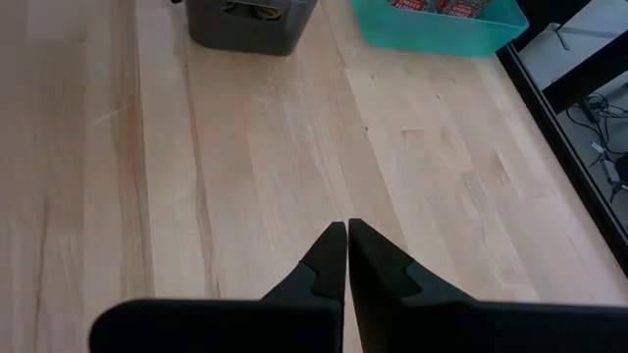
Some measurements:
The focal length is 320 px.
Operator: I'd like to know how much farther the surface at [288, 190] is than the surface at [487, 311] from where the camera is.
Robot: About 280 millimeters
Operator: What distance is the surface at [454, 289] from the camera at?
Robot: About 61 millimeters
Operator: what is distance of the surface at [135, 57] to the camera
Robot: About 325 millimeters
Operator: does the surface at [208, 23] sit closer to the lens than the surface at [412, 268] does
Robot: Nope
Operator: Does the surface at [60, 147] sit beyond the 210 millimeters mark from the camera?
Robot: Yep
